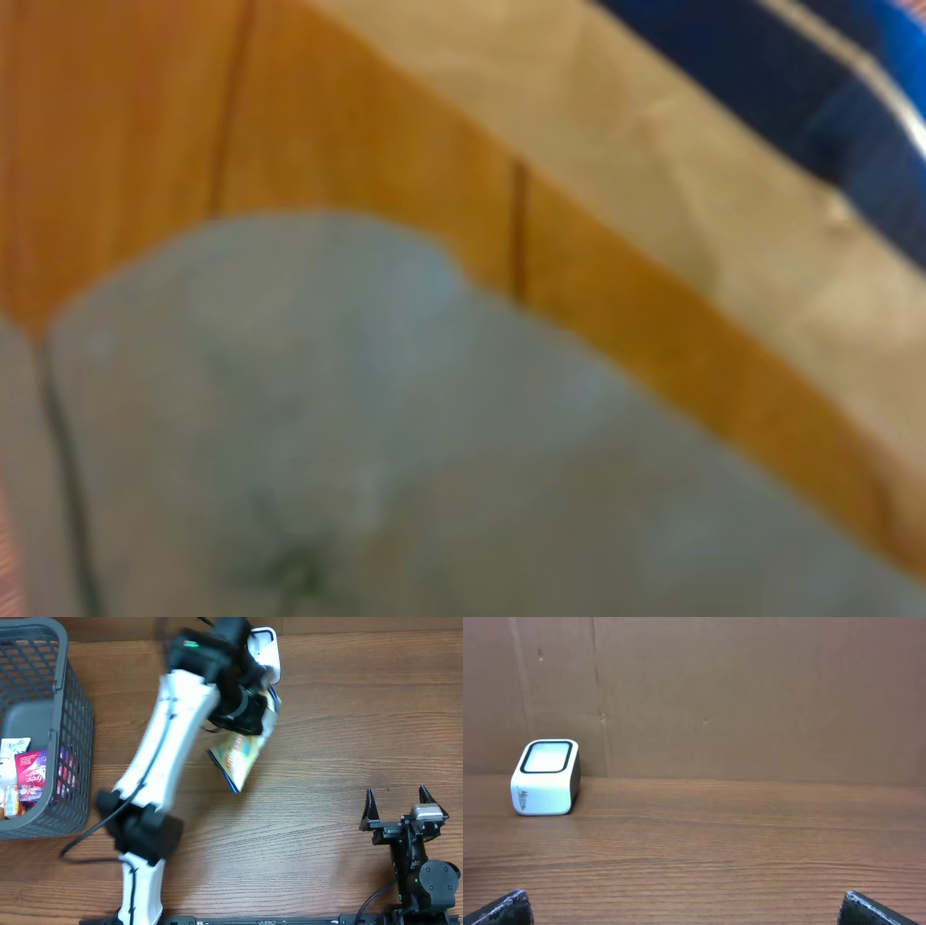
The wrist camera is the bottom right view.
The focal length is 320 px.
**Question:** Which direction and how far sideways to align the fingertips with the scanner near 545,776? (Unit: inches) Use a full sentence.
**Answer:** Lining my fingers up with the scanner near 545,776 takes a sideways move of 8.4 inches left.

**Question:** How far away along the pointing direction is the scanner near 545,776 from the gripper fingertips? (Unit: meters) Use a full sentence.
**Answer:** Measured along the approach axis, the fingertips are short of the scanner near 545,776 by 0.379 meters.

